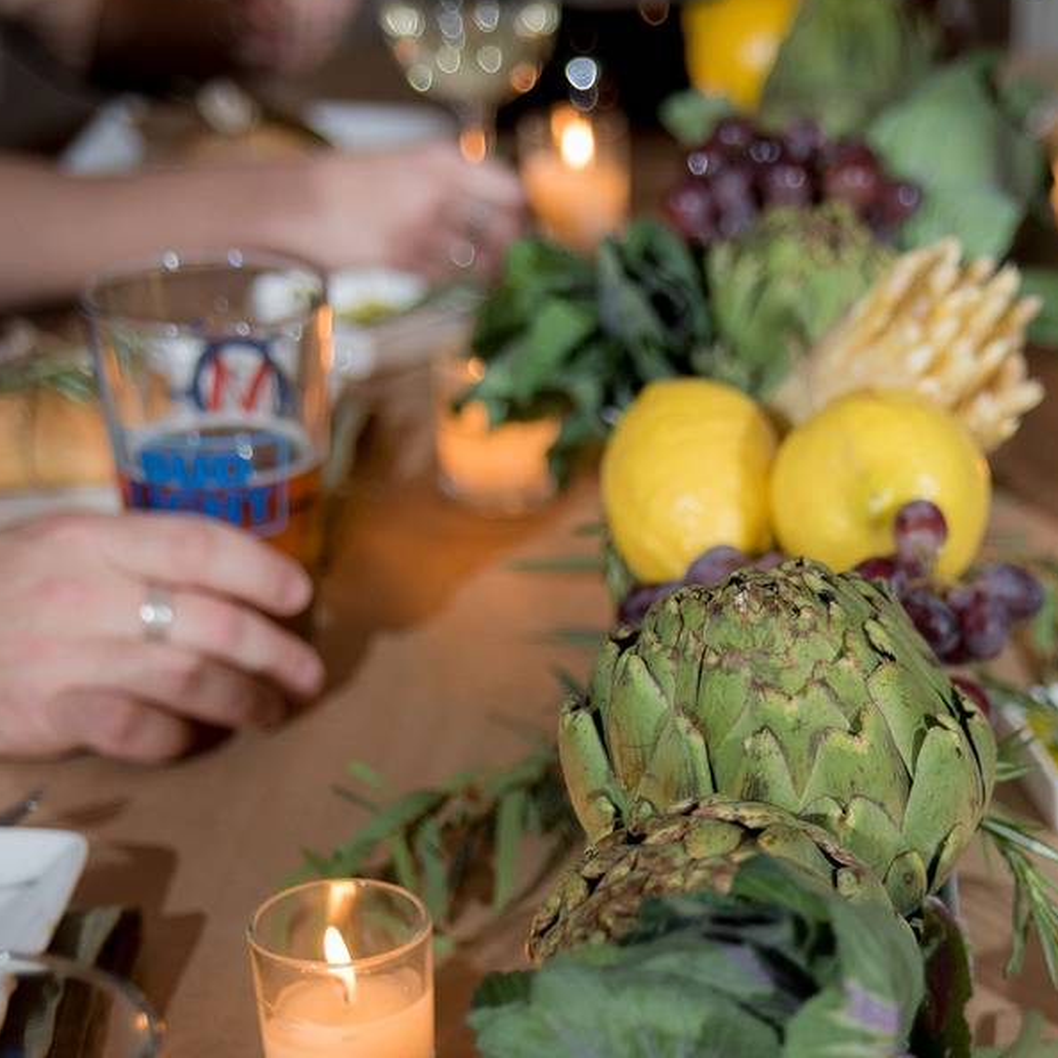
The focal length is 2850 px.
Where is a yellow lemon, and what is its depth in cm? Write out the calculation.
Position in the image: (878, 480)
Endpoints: (773, 487), (987, 471)
Apparent size = √((987 - 773)² + (487 - 471)²) = 215 px
Real size ≈ 6.8 cm
Depth = focal length × real size / apparent size = 2850 × 6.8 / 215 = 90.1 cm
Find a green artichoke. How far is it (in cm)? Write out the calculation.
Position in the image: (788, 720)
Endpoints: (592, 681), (991, 763)
Apparent size = √((991 - 592)² + (763 - 681)²) = 407 px
Real size ≈ 10.2 cm
Depth = focal length × real size / apparent size = 2850 × 10.2 / 407 = 71.4 cm
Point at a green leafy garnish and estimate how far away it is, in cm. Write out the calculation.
Position in the image: (588, 332)
Endpoints: (472, 399), (695, 262)
Apparent size = √((695 - 472)² + (399 - 262)²) = 262 px
Real size ≈ 9.7 cm
Depth = focal length × real size / apparent size = 2850 × 9.7 / 262 = 105.5 cm
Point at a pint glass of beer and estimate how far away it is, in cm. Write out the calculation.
Position in the image: (218, 390)
Endpoints: (168, 255), (307, 569)
Apparent size = √((307 - 168)² + (569 - 255)²) = 343 px
Real size ≈ 11.8 cm
Depth = focal length × real size / apparent size = 2850 × 11.8 / 343 = 98.0 cm
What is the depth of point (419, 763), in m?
0.946
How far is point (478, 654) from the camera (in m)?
1.018
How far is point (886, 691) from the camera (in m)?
0.714
